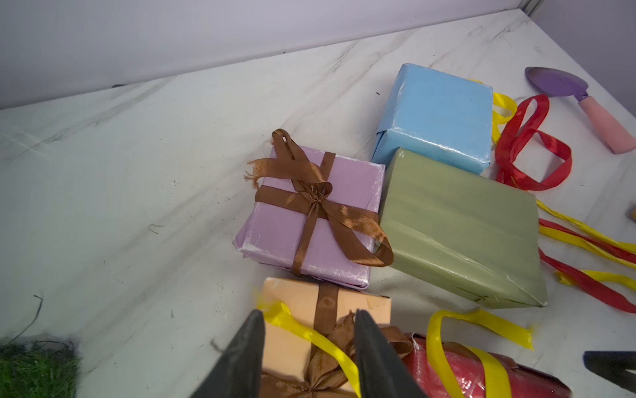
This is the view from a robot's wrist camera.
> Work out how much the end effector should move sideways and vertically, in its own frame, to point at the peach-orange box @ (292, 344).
1.8 cm left, 11.6 cm down.
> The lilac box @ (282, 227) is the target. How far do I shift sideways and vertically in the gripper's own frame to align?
3.2 cm left, 4.4 cm down.
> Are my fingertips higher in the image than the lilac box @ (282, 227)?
No.
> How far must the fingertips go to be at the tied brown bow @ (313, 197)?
15.4 cm.
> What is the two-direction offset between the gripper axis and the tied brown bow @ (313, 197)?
0.1 cm right, 2.2 cm down.
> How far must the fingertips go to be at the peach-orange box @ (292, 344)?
13.2 cm.
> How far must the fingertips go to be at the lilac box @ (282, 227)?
14.3 cm.
